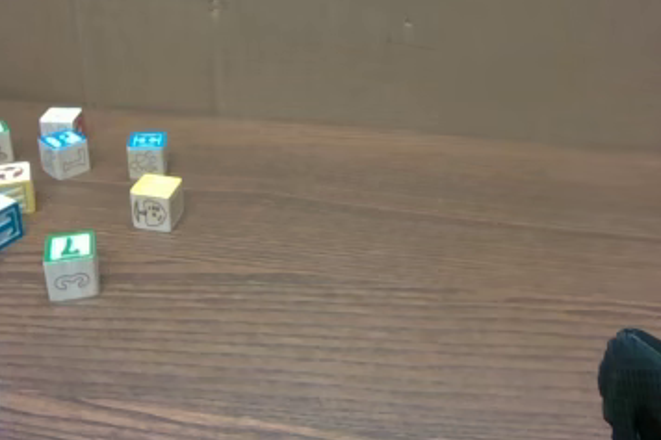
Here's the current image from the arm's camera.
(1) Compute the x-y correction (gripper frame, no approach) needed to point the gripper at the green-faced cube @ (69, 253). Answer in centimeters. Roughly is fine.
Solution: left by 15 centimeters, down by 15 centimeters
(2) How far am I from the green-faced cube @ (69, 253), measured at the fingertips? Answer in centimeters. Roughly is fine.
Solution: about 32 centimeters
